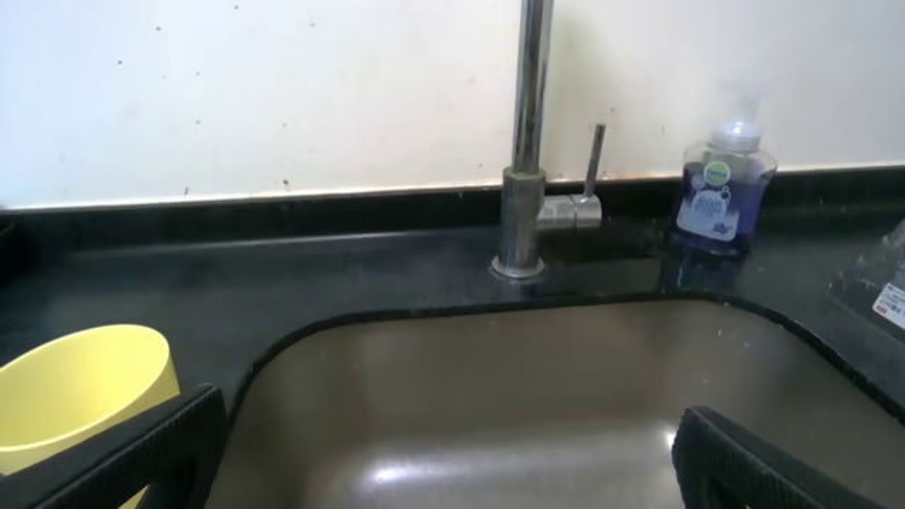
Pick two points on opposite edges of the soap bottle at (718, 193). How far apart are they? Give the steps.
Real size ≈ 15.8 cm
Edges: (700, 249), (753, 94)
Apparent size = √((753 - 700)² + (249 - 94)²) = 164 px
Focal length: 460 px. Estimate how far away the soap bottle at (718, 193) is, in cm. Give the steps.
Distance = focal length · real size / apparent size = 460 · 15.8 / 164 = 44.3 cm
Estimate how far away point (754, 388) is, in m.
0.409
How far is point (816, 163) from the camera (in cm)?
55.9
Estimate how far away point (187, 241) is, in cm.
48.5
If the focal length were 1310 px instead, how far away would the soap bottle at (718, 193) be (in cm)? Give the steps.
Distance = focal length · real size / apparent size = 1310 · 15.8 / 164 = 126.2 cm
